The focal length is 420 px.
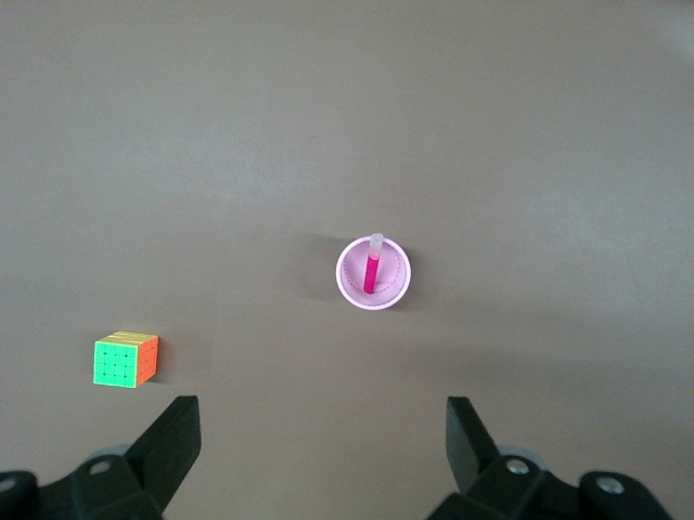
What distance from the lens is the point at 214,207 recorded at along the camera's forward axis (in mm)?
603

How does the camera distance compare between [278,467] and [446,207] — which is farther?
[278,467]

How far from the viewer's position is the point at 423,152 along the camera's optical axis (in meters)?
0.59

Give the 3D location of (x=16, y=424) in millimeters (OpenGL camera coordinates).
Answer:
(-512, -245, -641)

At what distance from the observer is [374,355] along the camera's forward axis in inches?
24.27

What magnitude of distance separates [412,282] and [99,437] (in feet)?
1.75

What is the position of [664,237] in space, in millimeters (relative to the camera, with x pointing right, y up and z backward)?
(446, 38, -591)

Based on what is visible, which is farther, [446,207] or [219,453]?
[219,453]

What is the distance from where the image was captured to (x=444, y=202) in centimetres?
59.4

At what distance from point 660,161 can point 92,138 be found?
0.81 meters

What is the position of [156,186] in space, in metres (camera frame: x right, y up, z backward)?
(-0.278, 0.112, -0.602)

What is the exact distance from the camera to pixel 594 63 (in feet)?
1.87

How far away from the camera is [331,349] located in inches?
24.31

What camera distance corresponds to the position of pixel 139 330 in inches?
24.51

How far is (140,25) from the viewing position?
1.910 feet

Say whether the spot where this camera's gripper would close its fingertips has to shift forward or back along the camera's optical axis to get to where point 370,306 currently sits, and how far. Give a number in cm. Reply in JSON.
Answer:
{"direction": "forward", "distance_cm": 36.0}

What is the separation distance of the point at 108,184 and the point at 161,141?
10.0cm

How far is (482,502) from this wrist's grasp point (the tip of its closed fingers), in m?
0.09

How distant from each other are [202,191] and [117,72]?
0.670 ft

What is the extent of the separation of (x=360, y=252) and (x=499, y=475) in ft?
1.64

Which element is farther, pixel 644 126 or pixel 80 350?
pixel 80 350

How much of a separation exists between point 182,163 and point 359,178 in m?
0.25

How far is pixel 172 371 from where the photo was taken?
0.63 metres

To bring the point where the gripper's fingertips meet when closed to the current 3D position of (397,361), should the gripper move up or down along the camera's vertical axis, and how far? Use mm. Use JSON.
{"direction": "down", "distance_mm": 80}

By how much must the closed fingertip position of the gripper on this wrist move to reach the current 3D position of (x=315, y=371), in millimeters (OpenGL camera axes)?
(-41, -95, -457)
